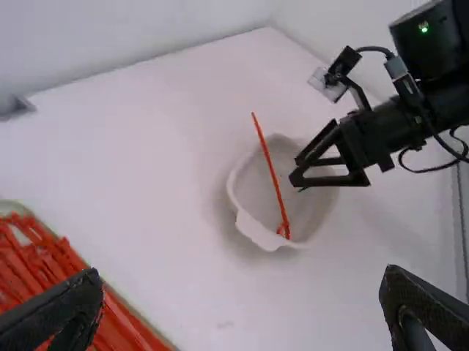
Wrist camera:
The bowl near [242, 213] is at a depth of 34 centimetres.
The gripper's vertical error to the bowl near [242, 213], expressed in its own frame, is 11 centimetres down.
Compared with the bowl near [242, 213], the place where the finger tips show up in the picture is lower.
